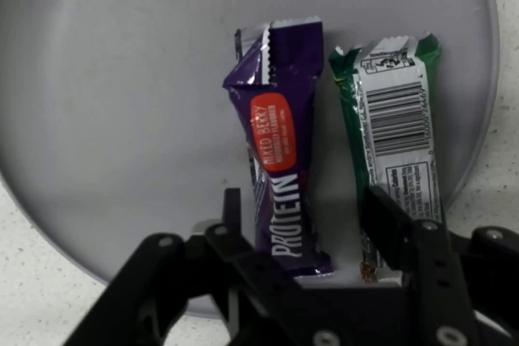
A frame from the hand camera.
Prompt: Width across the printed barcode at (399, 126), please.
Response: approx. 2.4 cm

